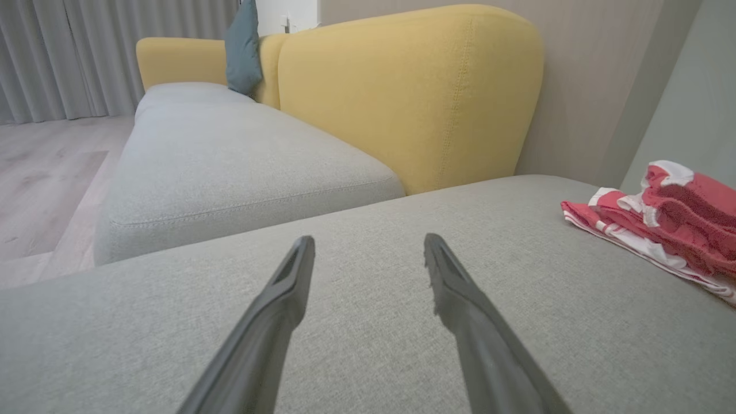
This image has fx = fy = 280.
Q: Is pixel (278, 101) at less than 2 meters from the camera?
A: Yes
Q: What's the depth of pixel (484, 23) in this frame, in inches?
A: About 20.1 inches
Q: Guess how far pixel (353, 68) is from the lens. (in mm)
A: About 786 millimeters
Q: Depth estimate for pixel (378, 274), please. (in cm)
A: About 23.9 centimeters
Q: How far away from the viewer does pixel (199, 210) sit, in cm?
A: About 42.1 centimeters
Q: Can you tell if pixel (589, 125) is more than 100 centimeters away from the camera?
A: No
